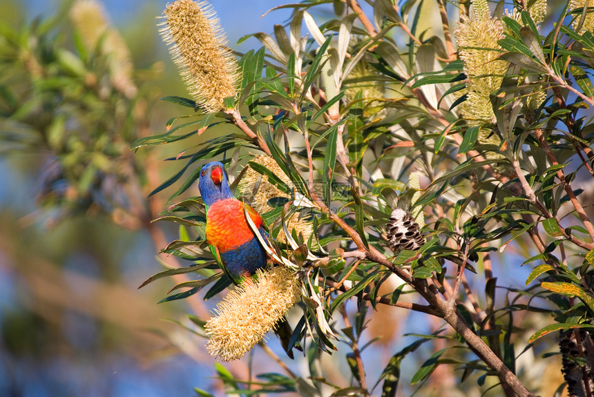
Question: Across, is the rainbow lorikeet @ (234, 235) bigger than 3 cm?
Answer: yes

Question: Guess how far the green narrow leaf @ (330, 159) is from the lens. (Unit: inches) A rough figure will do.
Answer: Around 32 in.

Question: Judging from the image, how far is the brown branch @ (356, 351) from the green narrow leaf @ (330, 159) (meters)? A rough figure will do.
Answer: Just about 0.33 m.

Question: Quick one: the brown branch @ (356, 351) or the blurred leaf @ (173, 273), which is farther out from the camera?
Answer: The brown branch lies farther out.

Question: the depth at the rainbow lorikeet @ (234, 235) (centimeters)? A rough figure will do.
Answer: Estimated at 91 cm.

